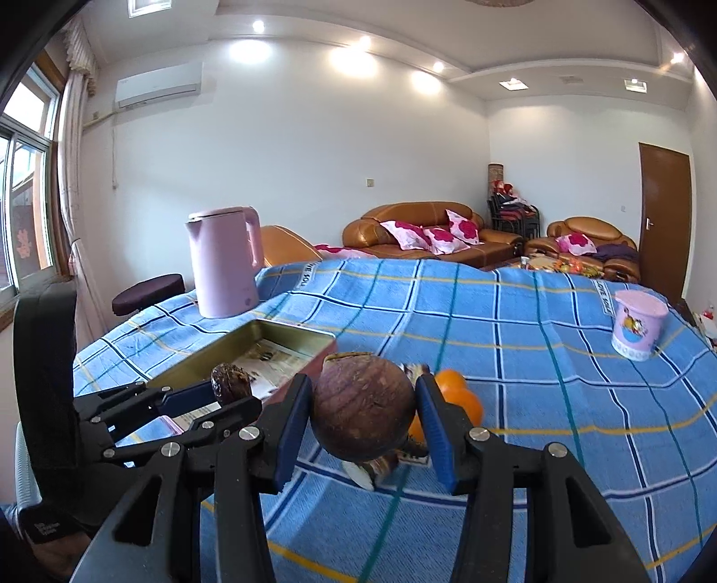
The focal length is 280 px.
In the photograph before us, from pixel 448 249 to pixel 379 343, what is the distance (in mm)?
2346

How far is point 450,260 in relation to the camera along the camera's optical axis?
231.4cm

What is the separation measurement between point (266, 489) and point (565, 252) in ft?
11.466

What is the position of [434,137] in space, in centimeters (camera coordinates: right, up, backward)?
(96.4, 226.1, -304.5)

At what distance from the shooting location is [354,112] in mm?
2386

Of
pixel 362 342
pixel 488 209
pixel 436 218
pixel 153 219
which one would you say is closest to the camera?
pixel 362 342

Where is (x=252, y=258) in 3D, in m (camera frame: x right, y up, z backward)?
(-0.260, 0.121, -0.612)

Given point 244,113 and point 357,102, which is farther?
point 357,102

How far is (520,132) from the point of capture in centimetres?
316.2

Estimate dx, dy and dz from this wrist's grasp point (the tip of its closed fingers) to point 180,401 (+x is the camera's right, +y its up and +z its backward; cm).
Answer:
(-12.7, -2.7, -2.4)

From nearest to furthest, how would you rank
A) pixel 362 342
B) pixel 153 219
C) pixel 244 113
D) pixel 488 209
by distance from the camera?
pixel 362 342 → pixel 153 219 → pixel 244 113 → pixel 488 209

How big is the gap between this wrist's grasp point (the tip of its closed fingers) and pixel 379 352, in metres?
0.235

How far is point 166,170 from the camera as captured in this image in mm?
1635

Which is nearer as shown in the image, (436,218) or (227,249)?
(227,249)

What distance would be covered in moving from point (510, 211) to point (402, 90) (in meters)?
2.199

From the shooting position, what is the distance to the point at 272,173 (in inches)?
85.62

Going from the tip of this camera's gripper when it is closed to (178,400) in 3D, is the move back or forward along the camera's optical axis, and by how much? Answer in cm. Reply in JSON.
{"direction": "forward", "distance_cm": 2.3}

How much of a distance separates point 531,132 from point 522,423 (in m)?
4.714

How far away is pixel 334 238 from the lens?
2711 mm

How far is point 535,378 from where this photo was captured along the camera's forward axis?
0.272 meters

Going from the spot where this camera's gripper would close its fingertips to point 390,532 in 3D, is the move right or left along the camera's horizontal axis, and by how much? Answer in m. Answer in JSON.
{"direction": "right", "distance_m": 0.019}

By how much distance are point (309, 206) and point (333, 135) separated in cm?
80.2

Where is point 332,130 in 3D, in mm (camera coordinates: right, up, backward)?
(-293, 1791, -2335)

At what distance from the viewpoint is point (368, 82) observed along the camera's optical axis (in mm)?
2330

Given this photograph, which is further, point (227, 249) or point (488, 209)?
point (488, 209)

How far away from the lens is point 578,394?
22.4 cm

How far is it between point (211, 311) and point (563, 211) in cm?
437.2
